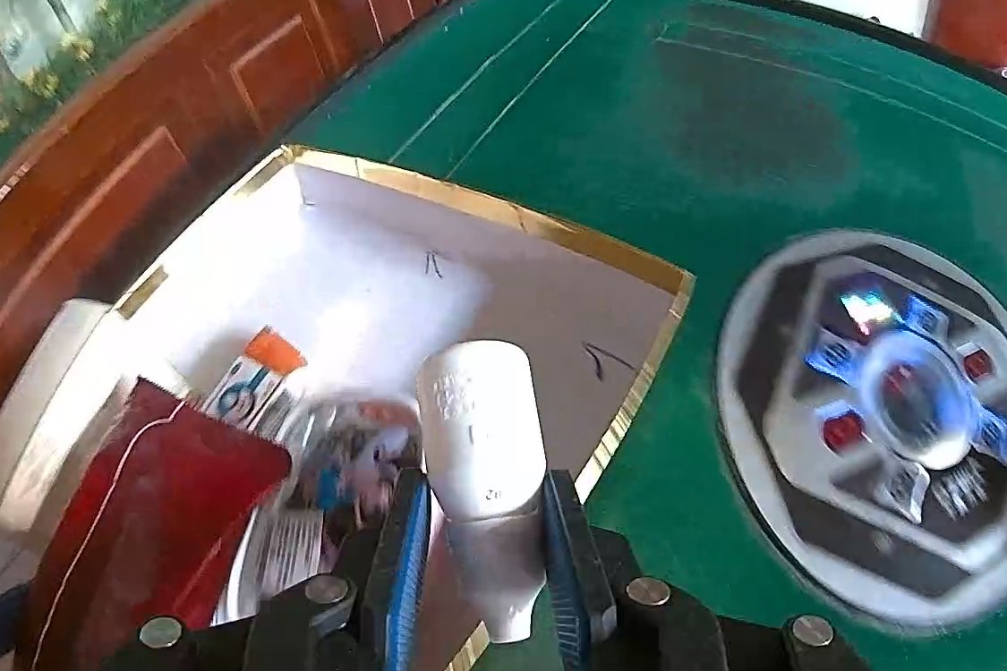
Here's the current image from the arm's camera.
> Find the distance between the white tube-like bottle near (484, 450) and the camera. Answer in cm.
11.2 cm.
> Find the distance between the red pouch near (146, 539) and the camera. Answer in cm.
12.2 cm.
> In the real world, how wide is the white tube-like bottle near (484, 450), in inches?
0.9 in.
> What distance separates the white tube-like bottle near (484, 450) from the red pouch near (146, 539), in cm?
9.6 cm.
